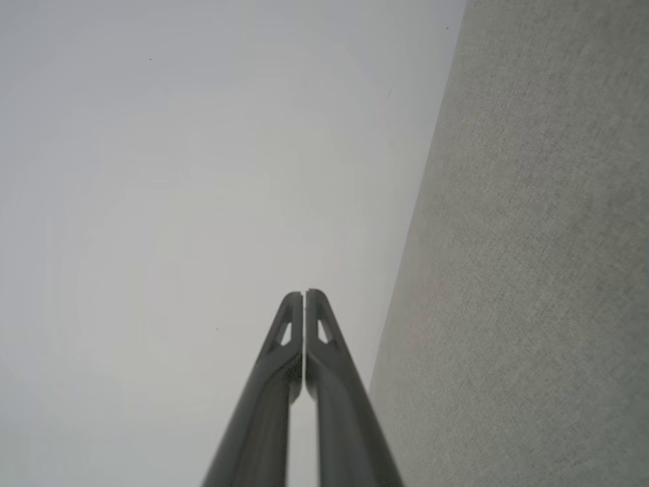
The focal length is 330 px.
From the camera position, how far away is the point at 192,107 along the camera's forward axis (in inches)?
18.94

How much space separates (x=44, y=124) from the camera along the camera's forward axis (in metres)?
0.446

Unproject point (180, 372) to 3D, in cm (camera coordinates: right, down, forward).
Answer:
(-31.5, 28.2, 70.1)

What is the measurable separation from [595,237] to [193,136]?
1.637 ft

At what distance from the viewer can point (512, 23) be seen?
8.68 inches

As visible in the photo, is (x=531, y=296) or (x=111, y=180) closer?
(x=531, y=296)

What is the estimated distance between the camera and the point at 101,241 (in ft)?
1.773

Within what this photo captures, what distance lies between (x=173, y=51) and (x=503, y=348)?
0.520 meters

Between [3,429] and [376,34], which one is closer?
[376,34]

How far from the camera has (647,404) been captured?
0.131 metres

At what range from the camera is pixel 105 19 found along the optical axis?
1.330 ft

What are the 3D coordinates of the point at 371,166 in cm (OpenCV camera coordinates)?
(7.8, -12.9, 56.7)

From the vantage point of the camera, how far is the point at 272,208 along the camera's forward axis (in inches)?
22.45

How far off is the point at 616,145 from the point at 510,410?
154 millimetres

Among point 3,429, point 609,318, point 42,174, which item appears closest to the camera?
point 609,318

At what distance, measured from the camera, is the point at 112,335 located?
0.632m

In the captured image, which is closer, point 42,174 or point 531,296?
point 531,296

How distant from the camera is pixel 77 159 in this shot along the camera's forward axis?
0.477 metres

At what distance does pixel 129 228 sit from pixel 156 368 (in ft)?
1.084

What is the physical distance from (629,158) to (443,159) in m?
0.182

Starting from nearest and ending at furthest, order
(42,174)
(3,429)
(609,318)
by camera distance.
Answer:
(609,318)
(42,174)
(3,429)

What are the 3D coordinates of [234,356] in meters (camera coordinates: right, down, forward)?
(-0.195, 0.245, 0.705)

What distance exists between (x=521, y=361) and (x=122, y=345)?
0.706 m
